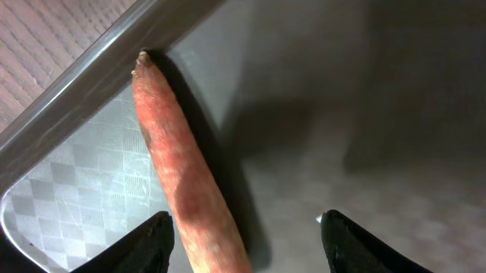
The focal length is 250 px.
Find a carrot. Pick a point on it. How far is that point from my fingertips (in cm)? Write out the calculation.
Where the fingertips would meet: at (242, 224), depth ≈ 9.5 cm
Carrot: at (209, 235), depth ≈ 10.5 cm
Forward = object depth − fingertip depth = 10.5 − 9.5 = 1.0 cm
Right of the fingertips ≈ -1.4 cm
Down from the fingertips ≈ 0.8 cm
Straight-line distance = √(forward² + right² + down²) = √(1.0² + (-1.4)² + 0.8²) = 1.9 cm
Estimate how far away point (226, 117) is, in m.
0.11
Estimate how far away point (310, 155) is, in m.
0.11
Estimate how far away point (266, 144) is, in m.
0.11
